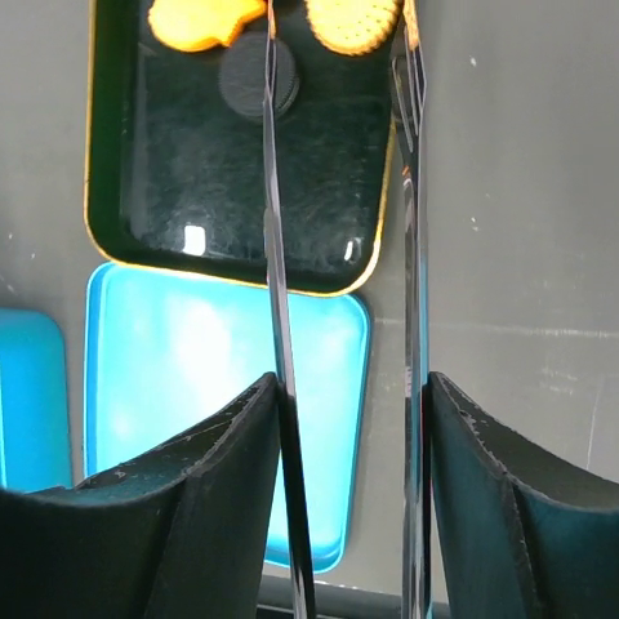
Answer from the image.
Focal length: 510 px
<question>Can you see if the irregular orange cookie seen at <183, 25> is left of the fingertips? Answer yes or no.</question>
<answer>yes</answer>
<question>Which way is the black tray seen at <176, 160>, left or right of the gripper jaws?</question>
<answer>left</answer>
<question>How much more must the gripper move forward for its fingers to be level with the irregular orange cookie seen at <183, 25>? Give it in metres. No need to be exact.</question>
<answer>0.22 m</answer>
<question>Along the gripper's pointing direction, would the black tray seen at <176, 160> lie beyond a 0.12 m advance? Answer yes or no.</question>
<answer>yes</answer>
